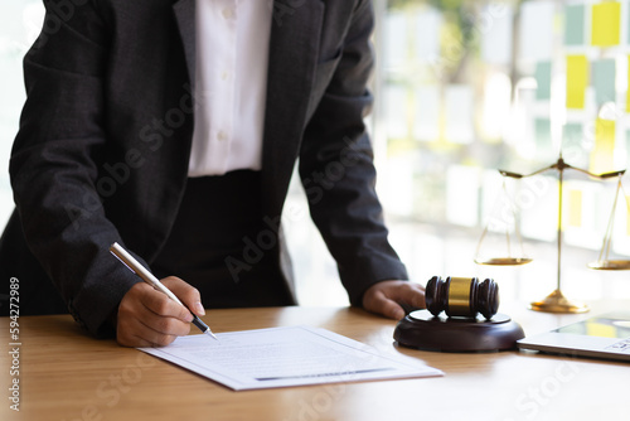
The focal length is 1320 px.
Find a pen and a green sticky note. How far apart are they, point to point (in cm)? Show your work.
Pen: at (154, 282), depth ≈ 130.8 cm
Green sticky note: at (604, 81), depth ≈ 252.3 cm
Offset in the image plane ≈ 78.3 cm
Depth offset = 252.3 − 130.8 = 121.5 cm
Straight-line distance = √(offset in the image plane² + depth offset²) = √(78.3² + 121.5²) = 144.5 cm
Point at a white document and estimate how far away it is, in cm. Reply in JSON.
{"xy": [285, 359], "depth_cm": 125.4}
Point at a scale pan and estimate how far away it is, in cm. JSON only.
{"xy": [504, 261], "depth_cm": 153.9}
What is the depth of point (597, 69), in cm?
254.6
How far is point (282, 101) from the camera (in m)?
1.622
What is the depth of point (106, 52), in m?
1.520
